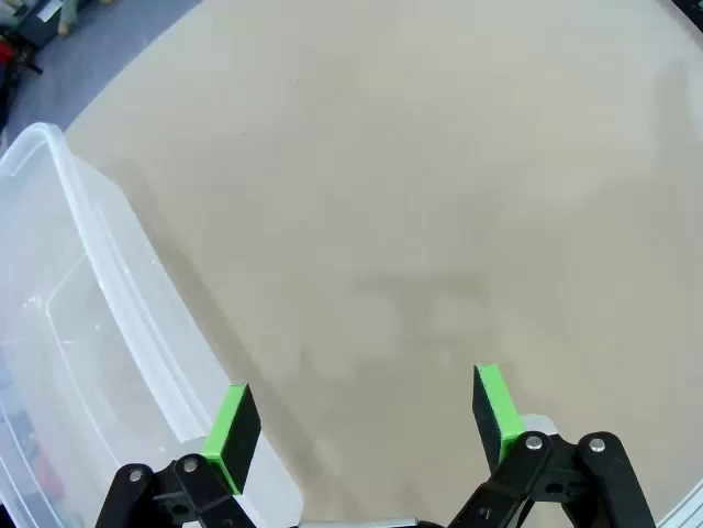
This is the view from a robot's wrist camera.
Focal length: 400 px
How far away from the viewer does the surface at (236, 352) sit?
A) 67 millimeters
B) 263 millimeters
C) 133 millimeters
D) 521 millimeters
B
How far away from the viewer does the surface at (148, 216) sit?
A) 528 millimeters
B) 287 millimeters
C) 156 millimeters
B
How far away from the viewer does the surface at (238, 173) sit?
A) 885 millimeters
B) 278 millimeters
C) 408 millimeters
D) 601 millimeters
B
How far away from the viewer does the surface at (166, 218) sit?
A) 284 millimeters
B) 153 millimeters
A
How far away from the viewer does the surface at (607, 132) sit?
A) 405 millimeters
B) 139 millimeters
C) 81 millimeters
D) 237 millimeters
D
